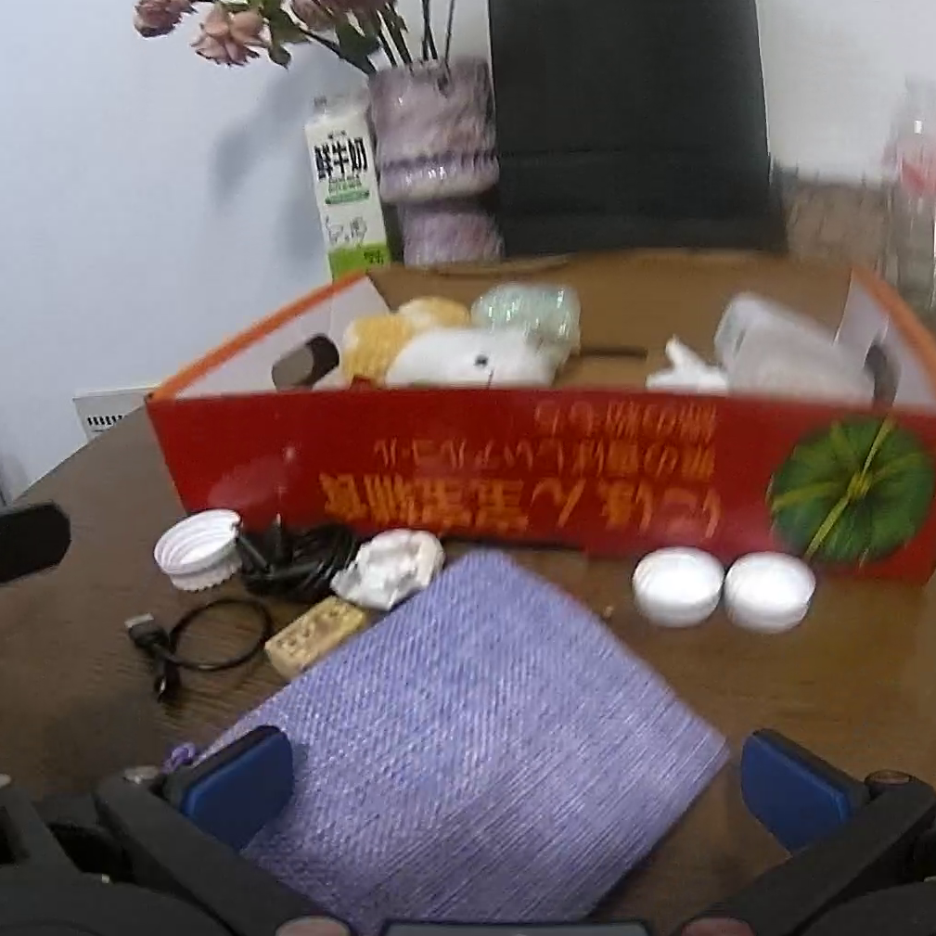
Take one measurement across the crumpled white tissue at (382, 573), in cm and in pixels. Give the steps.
Actual size ≈ 4.1 cm
Endpoints: (341, 598), (437, 540)
Size in pixels = √((437 - 341)² + (598 - 540)²) = 112 px
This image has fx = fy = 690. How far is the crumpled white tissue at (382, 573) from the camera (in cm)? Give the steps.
Distance = focal length · actual size / size in pixels = 690 · 4.1 / 112 = 25.3 cm
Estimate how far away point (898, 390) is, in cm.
25.7
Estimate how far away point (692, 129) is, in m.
0.501
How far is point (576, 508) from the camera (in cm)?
24.4
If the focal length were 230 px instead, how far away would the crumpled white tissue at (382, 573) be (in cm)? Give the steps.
Distance = focal length · actual size / size in pixels = 230 · 4.1 / 112 = 8.4 cm
